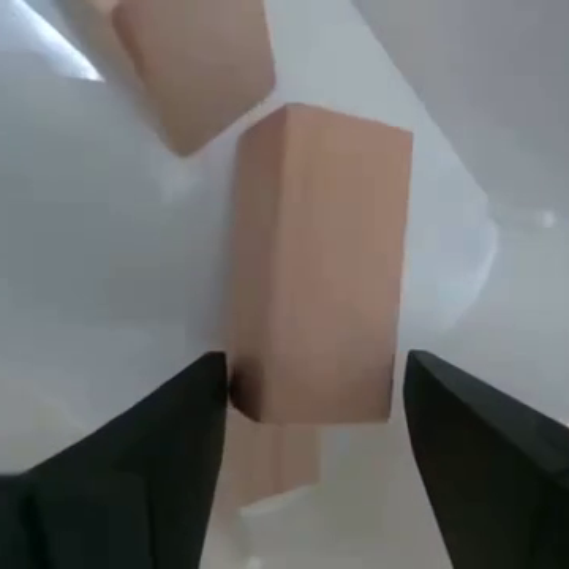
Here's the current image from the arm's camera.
In the gripper's camera frame, the direction toward the plain tan cuboid block at (x=320, y=260) is up.
